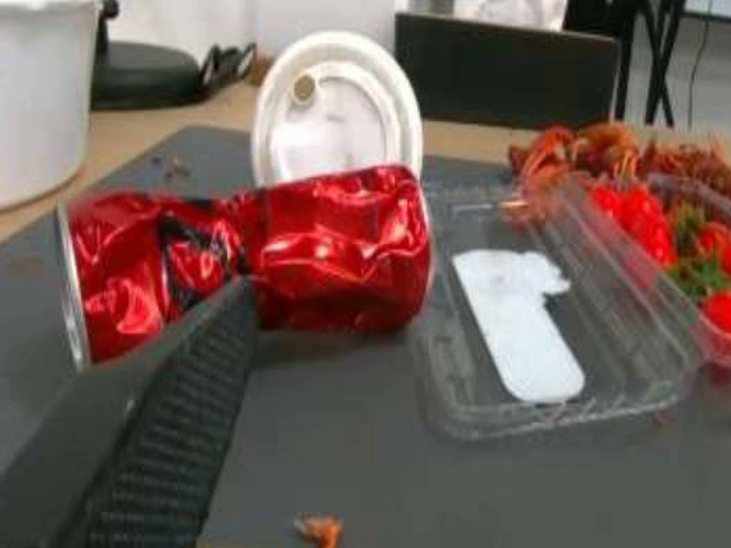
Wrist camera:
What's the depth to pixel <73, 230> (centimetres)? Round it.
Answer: 24 centimetres
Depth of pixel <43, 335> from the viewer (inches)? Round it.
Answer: 12 inches
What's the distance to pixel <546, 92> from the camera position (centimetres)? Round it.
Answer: 65 centimetres
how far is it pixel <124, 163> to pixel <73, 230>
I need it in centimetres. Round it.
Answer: 26 centimetres
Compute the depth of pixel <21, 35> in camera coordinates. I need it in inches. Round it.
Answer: 15 inches
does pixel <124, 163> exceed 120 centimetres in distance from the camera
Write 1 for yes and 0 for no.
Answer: 0
